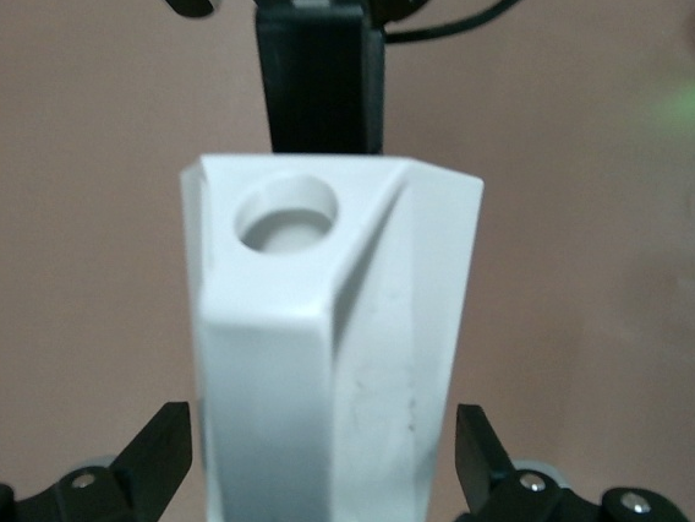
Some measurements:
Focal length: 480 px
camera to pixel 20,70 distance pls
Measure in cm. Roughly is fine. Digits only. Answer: 49
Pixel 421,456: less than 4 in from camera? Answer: no
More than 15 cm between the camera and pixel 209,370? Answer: no
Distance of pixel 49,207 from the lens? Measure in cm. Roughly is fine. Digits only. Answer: 49
